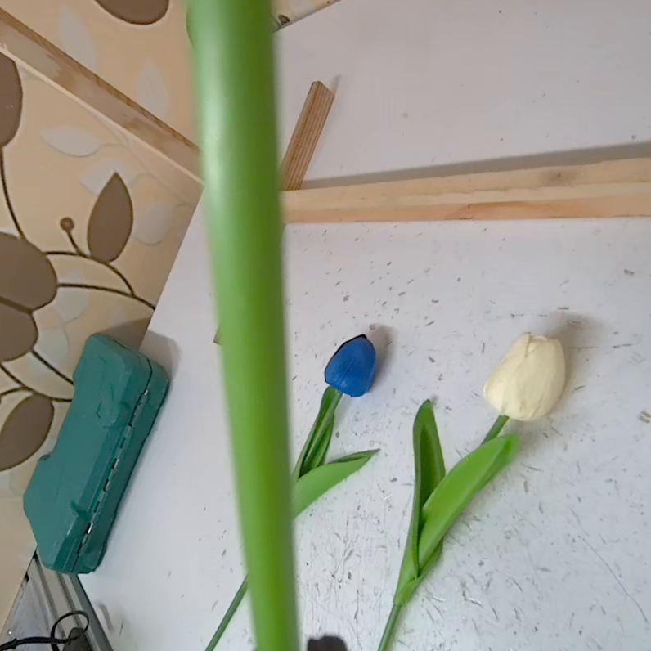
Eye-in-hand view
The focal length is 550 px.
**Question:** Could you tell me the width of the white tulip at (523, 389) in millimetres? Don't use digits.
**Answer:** Thirty-three millimetres.

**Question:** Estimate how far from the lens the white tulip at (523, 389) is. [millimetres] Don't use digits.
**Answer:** Two hundred seventy-seven millimetres.

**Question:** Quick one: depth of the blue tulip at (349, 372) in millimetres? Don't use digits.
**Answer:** Three hundred seventy-nine millimetres.

